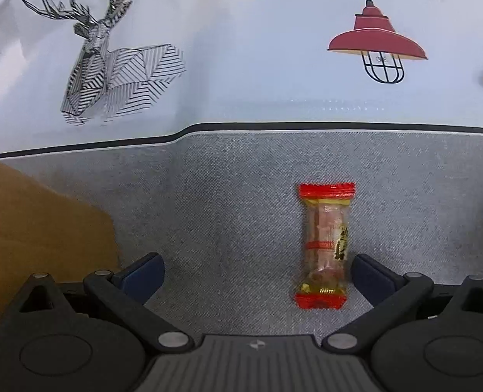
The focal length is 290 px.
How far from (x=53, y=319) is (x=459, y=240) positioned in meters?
0.198

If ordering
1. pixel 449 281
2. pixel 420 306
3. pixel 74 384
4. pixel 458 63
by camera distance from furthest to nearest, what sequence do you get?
1. pixel 458 63
2. pixel 449 281
3. pixel 420 306
4. pixel 74 384

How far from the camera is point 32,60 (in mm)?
248

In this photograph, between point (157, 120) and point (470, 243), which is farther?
point (157, 120)

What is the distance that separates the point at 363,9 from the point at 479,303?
0.213m

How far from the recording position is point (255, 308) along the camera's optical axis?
149mm

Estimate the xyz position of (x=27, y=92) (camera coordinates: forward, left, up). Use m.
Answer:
(0.241, 0.241, 0.111)

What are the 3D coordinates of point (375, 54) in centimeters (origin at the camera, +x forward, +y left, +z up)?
(17.3, -9.6, 10.2)

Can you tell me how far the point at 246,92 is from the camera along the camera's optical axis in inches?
7.12

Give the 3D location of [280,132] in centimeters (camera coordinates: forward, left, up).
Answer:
(17.3, -2.4, 3.9)

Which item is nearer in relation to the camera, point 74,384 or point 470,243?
point 74,384

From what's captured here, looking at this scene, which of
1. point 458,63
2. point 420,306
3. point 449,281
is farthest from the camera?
point 458,63

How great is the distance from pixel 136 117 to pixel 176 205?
0.246ft

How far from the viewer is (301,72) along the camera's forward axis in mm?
178

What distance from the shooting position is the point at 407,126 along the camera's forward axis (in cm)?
16.1

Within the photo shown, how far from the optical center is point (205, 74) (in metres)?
0.188

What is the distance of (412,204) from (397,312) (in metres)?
0.105

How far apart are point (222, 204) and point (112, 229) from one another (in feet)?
0.251

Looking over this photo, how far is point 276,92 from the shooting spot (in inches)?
7.02

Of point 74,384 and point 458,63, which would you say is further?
point 458,63

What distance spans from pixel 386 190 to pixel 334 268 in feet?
0.184

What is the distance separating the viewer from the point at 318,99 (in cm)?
17.4

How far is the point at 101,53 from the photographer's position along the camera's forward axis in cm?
21.6
